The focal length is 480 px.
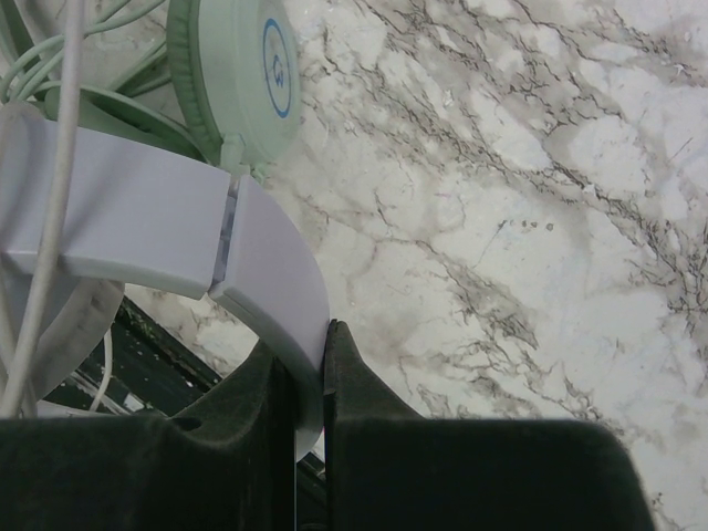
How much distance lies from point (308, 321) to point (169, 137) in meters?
0.250

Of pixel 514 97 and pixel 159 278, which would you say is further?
pixel 514 97

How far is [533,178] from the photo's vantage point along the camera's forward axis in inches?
13.72

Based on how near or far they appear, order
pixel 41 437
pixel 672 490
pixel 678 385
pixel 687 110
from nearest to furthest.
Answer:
pixel 41 437, pixel 687 110, pixel 678 385, pixel 672 490

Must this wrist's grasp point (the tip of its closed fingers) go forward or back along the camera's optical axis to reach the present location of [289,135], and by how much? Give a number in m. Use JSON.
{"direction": "forward", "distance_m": 0.138}

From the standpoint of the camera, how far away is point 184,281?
79 mm

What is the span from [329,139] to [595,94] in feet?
0.599

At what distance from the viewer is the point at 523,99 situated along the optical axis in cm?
33.0

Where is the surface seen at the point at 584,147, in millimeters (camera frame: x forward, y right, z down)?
(342, 161, -82)

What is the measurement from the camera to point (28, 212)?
0.247ft

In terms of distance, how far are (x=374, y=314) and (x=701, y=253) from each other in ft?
0.825

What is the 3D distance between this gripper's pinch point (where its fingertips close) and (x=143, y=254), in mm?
77

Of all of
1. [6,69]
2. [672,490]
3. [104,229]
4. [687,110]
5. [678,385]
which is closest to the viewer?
[104,229]

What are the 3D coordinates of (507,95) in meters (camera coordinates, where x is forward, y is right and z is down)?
(0.328, 0.103, -0.114)

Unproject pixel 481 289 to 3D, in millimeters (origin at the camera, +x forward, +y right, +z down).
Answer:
(377, 98, 18)

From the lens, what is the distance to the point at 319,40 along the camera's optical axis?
1.024ft

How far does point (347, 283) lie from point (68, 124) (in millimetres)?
294

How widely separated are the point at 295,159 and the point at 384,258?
98 millimetres

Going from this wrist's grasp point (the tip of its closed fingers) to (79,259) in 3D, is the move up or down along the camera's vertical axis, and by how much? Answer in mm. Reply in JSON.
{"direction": "up", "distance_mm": 21}

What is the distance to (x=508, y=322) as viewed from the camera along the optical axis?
0.387 metres

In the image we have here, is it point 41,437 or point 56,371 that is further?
point 56,371

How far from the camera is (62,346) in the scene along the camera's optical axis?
94 mm

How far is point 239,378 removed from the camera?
0.313ft

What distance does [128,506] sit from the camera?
2.9 centimetres

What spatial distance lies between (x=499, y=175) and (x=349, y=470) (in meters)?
0.340

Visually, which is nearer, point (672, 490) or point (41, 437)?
point (41, 437)

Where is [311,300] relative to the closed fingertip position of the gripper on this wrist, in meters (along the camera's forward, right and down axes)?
(-0.037, 0.003, -0.012)
